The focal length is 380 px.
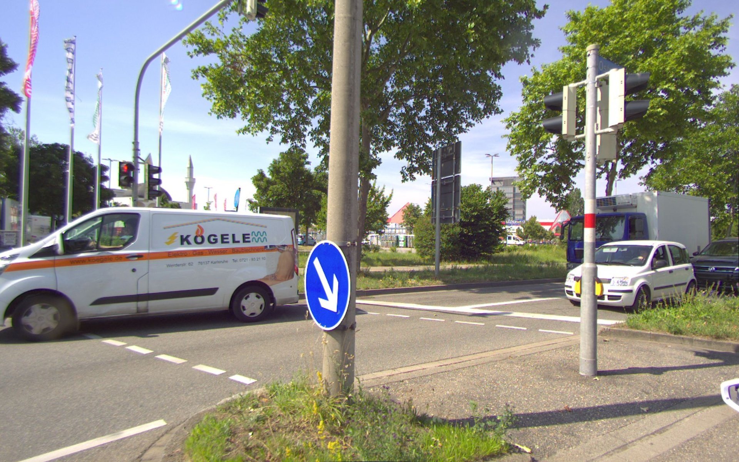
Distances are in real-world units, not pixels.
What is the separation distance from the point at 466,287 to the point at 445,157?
17.3ft

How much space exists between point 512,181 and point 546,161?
2171 mm

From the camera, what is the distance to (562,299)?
356 inches

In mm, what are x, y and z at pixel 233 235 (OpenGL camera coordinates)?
(-2472, -24, -6755)

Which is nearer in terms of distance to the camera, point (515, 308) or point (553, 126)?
point (553, 126)

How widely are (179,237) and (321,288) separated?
14.7ft

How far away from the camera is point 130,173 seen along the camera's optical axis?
28.6 feet

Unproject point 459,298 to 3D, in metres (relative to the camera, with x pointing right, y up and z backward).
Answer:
(2.12, -1.51, -9.21)

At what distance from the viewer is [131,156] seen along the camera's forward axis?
28.6 ft

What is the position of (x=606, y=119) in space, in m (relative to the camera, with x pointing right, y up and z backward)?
(2.45, 1.15, -3.97)

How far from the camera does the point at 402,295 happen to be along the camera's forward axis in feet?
31.3

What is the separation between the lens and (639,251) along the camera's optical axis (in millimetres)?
9064

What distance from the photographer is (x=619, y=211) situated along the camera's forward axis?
1330 cm

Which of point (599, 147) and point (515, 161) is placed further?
point (515, 161)

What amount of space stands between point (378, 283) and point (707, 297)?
7284mm

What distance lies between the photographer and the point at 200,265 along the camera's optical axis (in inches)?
252

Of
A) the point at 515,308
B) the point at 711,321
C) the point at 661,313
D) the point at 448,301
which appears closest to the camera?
the point at 711,321

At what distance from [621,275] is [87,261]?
9.79 meters

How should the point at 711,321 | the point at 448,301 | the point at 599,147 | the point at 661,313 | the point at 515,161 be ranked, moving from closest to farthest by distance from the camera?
the point at 599,147, the point at 711,321, the point at 661,313, the point at 448,301, the point at 515,161

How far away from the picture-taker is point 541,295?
9.51 m

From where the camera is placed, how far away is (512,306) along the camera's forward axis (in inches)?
310

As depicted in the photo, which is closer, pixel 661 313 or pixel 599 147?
pixel 599 147

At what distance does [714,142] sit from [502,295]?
31.9m
